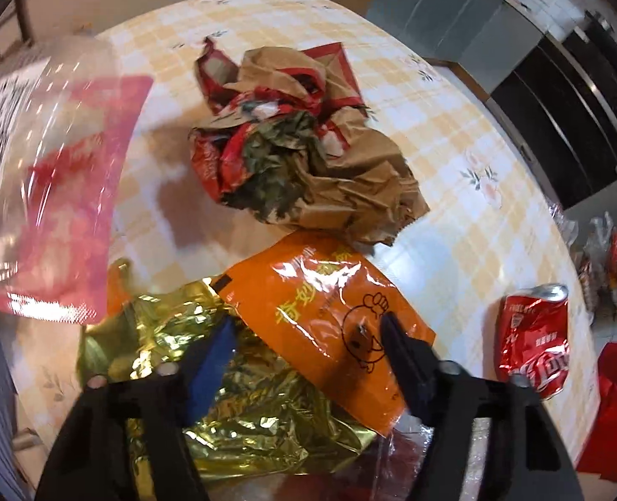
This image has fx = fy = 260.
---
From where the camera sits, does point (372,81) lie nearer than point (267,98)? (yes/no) no
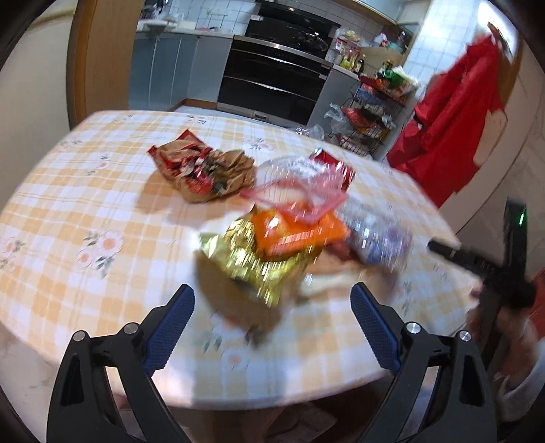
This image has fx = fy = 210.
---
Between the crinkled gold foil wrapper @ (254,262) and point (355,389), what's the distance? 21.2 cm
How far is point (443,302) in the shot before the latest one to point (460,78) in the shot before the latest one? 190.7 cm
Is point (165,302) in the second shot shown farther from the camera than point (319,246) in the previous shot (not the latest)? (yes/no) yes
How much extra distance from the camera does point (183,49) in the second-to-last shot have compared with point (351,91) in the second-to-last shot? 4.3 cm
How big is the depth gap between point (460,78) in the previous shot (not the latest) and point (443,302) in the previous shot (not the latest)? 110.3 cm
